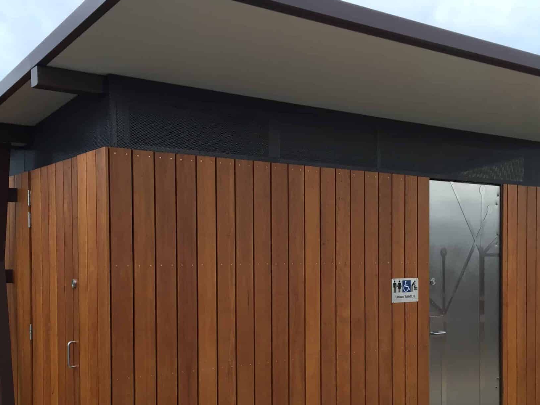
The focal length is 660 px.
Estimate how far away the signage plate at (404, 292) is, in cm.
531.2
